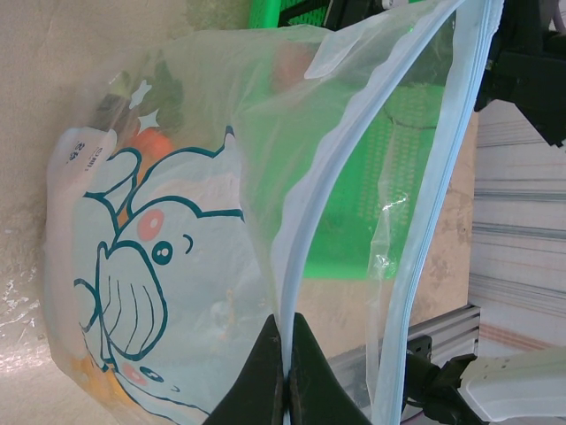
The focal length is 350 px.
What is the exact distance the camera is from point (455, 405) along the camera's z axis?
1.477ft

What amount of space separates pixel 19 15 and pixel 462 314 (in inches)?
32.13

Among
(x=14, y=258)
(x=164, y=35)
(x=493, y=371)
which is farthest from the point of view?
(x=493, y=371)

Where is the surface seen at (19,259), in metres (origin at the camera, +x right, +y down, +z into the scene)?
(-0.200, 0.038, 0.263)

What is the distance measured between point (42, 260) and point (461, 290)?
0.718 m

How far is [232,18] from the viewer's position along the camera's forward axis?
0.356m

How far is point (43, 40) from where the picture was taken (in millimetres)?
263

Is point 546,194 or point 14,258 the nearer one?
point 14,258

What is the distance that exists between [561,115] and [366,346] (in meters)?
0.405

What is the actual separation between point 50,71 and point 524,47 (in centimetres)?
35.2

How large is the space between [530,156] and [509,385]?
1.565 feet

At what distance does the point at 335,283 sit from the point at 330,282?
0.41 inches

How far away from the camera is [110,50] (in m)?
0.291

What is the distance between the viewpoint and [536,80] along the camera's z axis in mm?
238

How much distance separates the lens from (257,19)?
32.0 centimetres

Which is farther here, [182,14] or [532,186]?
[532,186]

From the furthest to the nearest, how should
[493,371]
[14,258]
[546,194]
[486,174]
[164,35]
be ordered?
1. [486,174]
2. [546,194]
3. [493,371]
4. [164,35]
5. [14,258]

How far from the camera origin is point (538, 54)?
0.774 ft

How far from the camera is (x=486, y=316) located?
74.9 centimetres

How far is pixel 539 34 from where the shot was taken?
0.235 meters

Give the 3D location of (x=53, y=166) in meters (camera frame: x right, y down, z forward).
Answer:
(-0.171, -0.033, 0.257)

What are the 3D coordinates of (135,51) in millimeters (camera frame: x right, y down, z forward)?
(-125, -138, 298)

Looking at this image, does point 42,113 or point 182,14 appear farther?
point 182,14
